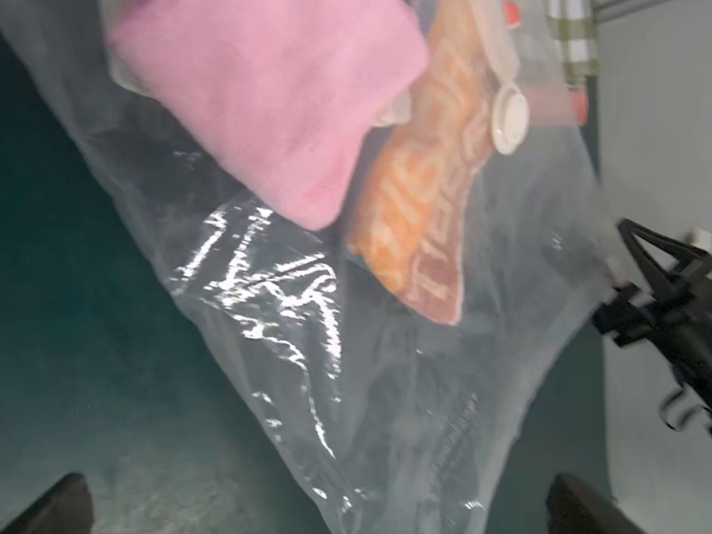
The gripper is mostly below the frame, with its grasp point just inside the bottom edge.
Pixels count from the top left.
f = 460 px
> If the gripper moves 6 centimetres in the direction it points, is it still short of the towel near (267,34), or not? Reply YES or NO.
YES
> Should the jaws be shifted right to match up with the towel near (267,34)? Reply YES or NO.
NO
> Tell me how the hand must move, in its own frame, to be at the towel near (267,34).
left 1.8 centimetres, then up 7.8 centimetres, then forward 11.1 centimetres
